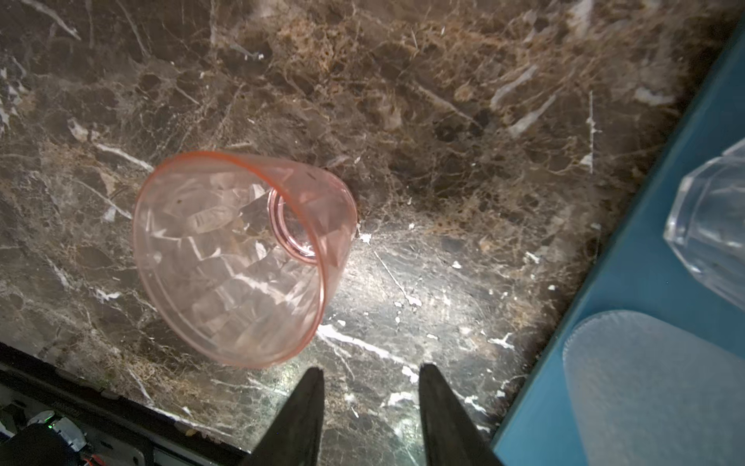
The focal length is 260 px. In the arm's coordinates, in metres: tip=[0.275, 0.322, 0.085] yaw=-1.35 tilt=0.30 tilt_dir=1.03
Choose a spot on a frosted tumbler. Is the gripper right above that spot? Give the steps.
Frosted tumbler: at (644, 387)
Where the gripper would land: (397, 287)
Error right in the picture ≈ 0.096 m
Error up in the picture ≈ -0.001 m
Picture right, in the arm's axes = (cos(yaw), sin(yaw)) = (cos(-1.35), sin(-1.35)) = (0.219, -0.976)
Picture up, in the arm's axes = (-sin(yaw), cos(yaw)) = (0.976, 0.219)
Move = error right × picture right + error up × picture up = 0.096 × (0.219, -0.976) + (-0.001) × (0.976, 0.219) = (0.020, -0.094) m
Target = tip + move = (0.275, 0.322) + (0.020, -0.094) = (0.295, 0.228) m
Distance to move = √(0.020² + (-0.094)²) = 0.096 m
Lined up (within 0.02 m)? 0.096 ≥ 0.02, so no
